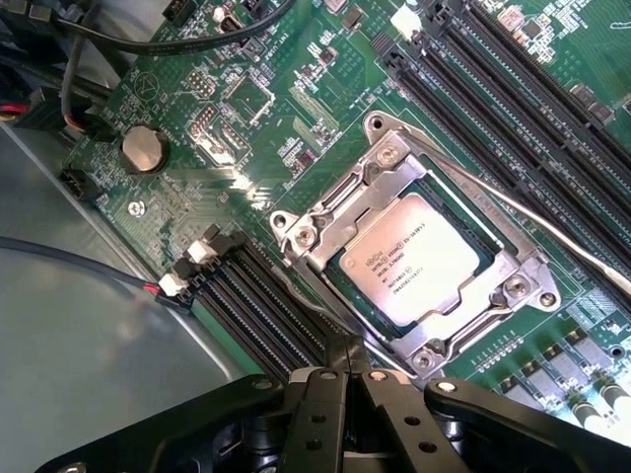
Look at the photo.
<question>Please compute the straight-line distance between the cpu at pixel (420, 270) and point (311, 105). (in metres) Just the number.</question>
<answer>0.079</answer>
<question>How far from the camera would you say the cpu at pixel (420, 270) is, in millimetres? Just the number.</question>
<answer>154</answer>
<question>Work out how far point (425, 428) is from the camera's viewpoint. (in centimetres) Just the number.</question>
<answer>7.6</answer>
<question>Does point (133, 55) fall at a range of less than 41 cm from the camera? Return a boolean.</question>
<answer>True</answer>
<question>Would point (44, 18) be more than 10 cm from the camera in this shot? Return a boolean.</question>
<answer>True</answer>
